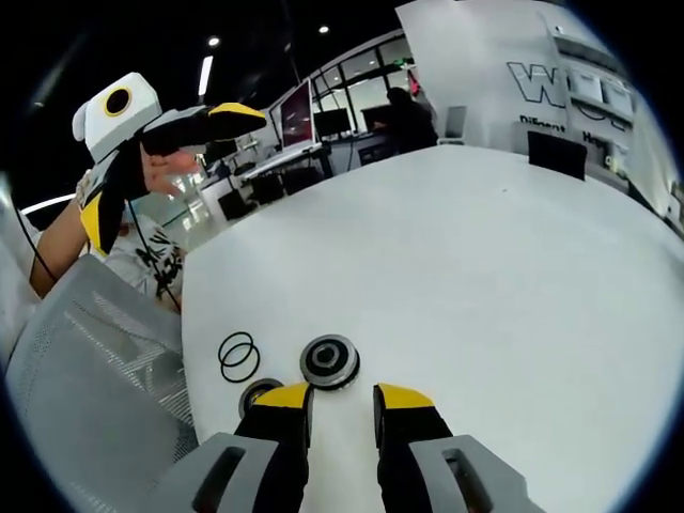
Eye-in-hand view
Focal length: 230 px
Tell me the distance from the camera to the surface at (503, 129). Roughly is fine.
1.5 m

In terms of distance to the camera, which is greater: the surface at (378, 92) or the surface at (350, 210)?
The surface at (378, 92)

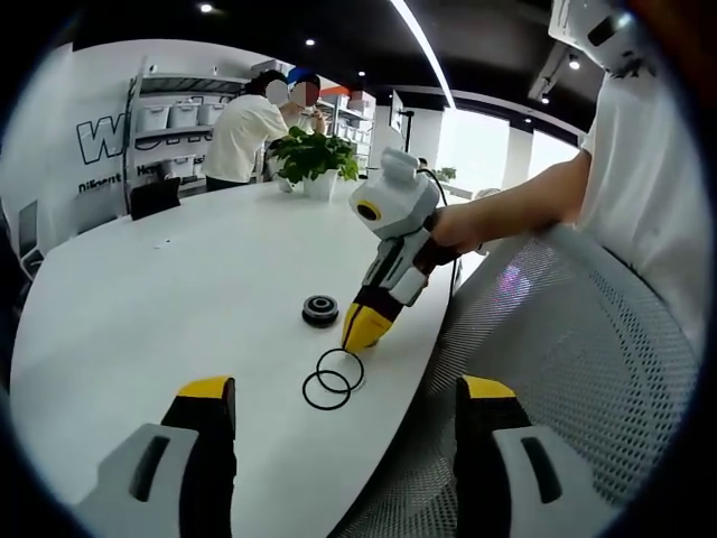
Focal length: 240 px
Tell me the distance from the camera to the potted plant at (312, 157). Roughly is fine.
0.8 m

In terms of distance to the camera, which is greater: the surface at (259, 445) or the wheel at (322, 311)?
The wheel at (322, 311)

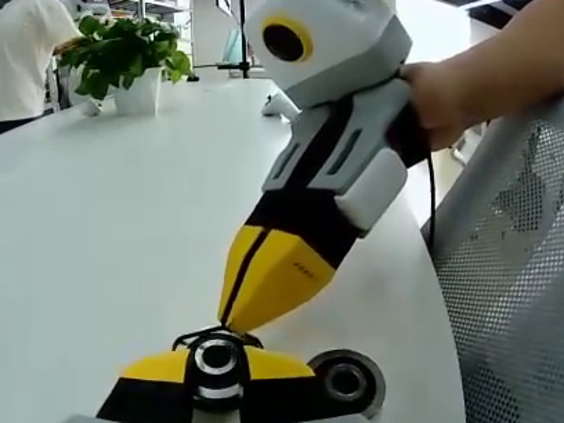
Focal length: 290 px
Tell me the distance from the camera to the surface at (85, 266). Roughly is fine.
0.2 m

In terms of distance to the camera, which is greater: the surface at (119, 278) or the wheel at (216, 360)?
The surface at (119, 278)

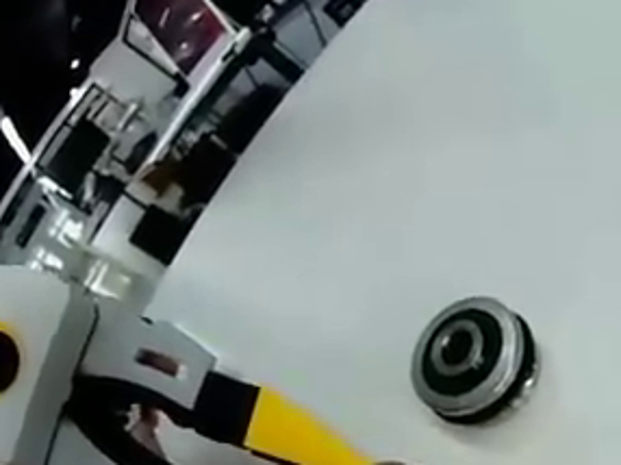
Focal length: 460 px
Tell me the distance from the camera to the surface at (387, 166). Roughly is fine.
0.3 m

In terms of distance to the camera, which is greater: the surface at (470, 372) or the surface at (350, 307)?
The surface at (350, 307)

